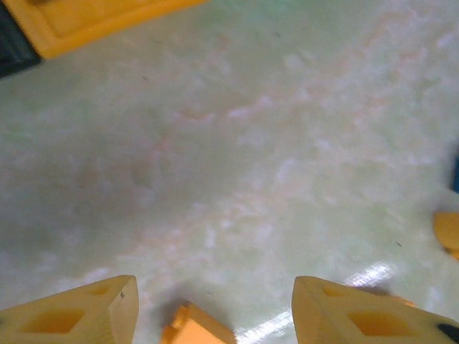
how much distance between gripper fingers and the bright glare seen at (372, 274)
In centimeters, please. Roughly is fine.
18 cm

